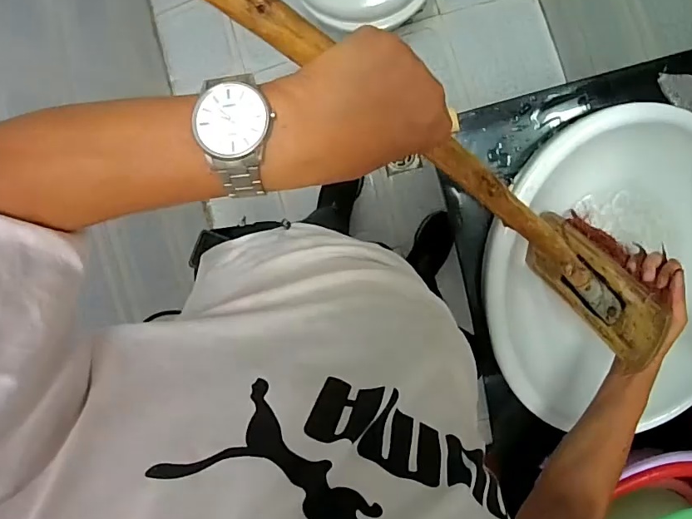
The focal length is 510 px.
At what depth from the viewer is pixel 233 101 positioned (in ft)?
0.790

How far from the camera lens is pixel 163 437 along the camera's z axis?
22.7 cm

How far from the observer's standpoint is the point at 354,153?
275mm

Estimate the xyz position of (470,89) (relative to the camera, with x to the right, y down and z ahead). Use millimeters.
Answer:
(365, -467, 1369)

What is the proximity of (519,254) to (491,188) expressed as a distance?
12.33 inches

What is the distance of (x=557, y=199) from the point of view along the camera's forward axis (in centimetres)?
69.5

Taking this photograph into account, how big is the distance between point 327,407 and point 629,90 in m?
0.617

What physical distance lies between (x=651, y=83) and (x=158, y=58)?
131.9cm

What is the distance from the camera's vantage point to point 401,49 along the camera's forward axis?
270mm

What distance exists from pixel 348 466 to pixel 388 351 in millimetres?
132

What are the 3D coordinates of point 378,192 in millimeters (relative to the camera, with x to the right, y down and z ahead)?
(95, -190, 1464)

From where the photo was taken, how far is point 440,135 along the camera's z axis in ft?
0.986

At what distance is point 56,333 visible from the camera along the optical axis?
239mm

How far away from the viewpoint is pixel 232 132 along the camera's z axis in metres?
0.241

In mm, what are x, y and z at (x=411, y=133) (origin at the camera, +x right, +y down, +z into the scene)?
(39, -71, 286)

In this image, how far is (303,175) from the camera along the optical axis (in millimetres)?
268
